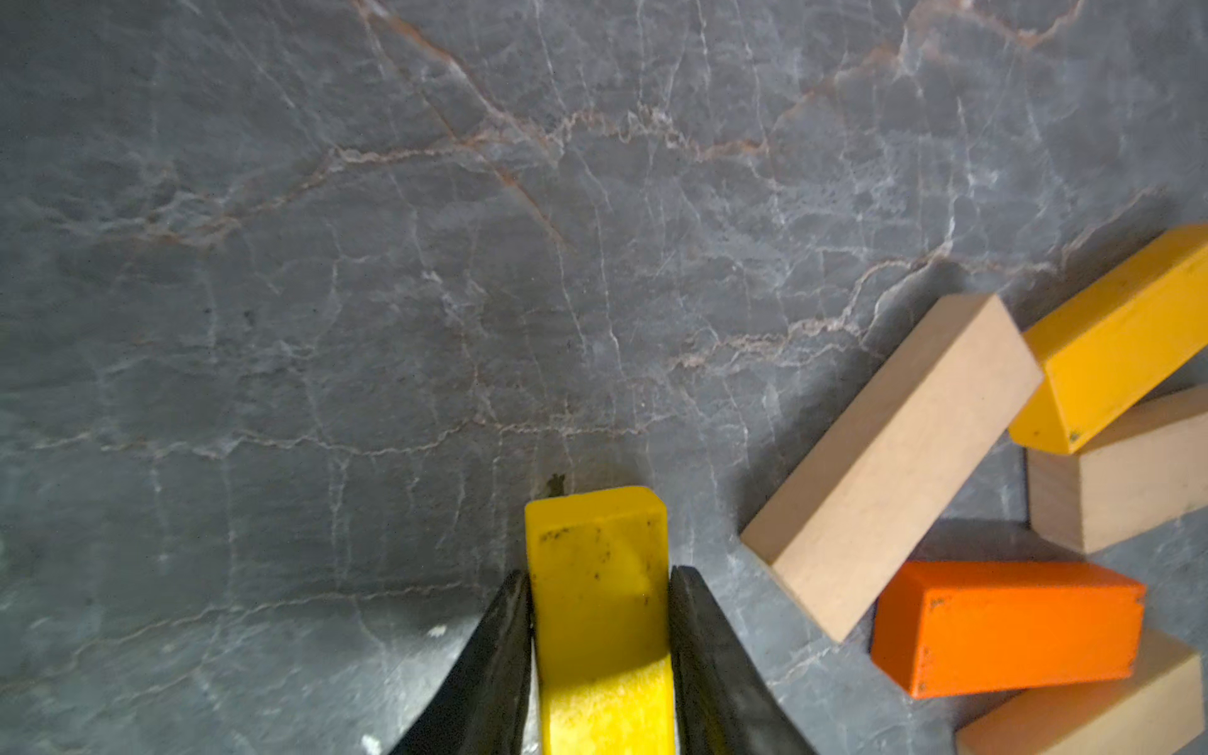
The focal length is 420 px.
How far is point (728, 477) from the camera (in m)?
0.109
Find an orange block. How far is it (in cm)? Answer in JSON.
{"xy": [979, 627], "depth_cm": 11.5}
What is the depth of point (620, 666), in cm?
8.2
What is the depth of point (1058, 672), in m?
0.124
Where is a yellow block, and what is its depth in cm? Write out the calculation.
Location: (598, 536)
Edge pixels: (534, 626), (668, 620)
Size in pixels = √((668 - 534)² + (626 - 620)²) = 134 px
Physical size ≈ 2.6 cm
Distance = focal length × physical size / size in pixels = 420 × 2.6 / 134 = 8.1 cm
